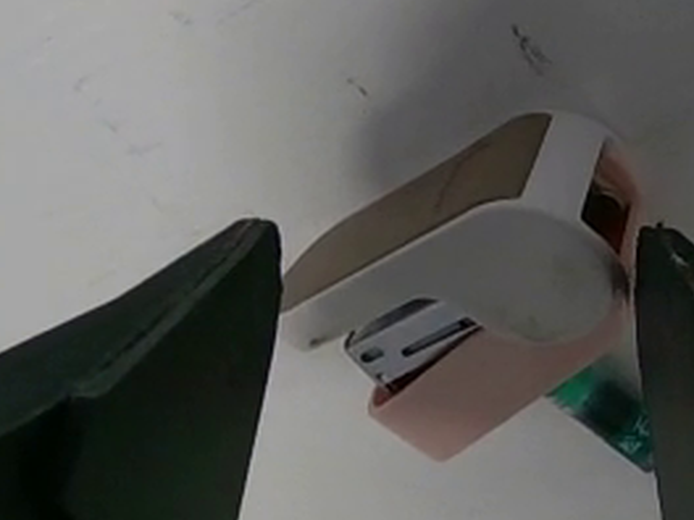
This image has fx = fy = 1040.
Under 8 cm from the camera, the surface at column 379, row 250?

nope

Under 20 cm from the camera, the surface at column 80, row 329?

yep

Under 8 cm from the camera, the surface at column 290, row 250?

nope

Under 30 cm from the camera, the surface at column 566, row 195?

yep

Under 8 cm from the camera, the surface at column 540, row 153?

nope

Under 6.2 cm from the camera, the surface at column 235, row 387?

nope

